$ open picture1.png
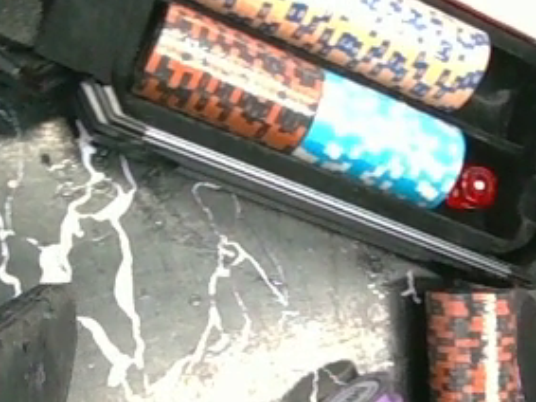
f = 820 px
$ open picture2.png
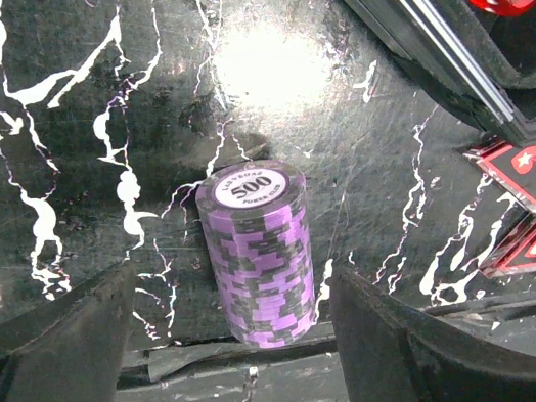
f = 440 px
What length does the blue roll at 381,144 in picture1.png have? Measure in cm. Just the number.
6.6

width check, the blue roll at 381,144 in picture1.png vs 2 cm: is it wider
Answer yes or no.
yes

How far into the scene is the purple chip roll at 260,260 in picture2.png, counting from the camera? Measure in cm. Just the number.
15.5

